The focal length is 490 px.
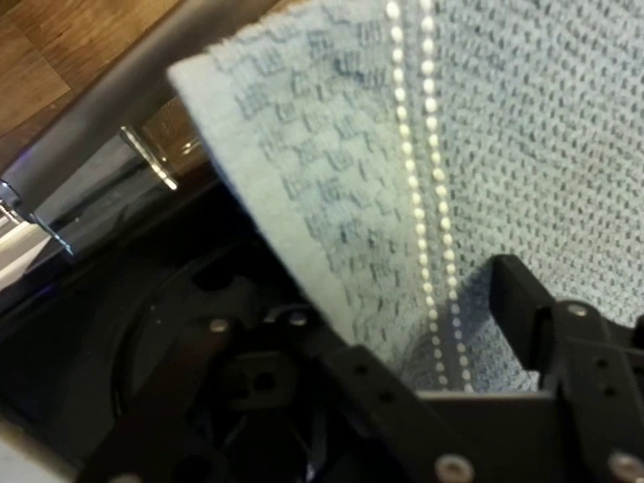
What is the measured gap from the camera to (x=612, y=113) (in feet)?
0.51

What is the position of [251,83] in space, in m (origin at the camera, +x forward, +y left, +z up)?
(0.120, 0.017, 0.038)

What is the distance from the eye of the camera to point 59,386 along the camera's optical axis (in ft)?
0.52

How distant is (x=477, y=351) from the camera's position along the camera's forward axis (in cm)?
17.3

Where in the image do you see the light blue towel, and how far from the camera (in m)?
[541,147], 0.152 m

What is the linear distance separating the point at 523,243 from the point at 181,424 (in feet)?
0.41

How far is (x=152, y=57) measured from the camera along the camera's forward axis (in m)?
0.19

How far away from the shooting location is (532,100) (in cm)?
14.6

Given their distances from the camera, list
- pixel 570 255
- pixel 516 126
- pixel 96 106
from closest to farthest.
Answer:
1. pixel 516 126
2. pixel 570 255
3. pixel 96 106

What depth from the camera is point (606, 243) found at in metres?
0.18

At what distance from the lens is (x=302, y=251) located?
0.443 feet

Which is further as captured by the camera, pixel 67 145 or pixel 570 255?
pixel 67 145

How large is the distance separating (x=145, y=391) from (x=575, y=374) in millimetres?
83

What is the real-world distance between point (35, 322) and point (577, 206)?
6.96 inches

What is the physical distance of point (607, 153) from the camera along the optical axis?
162 millimetres

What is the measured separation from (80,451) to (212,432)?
0.338ft

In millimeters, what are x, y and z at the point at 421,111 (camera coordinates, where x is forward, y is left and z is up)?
(137, -28, 37)

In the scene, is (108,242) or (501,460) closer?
(501,460)
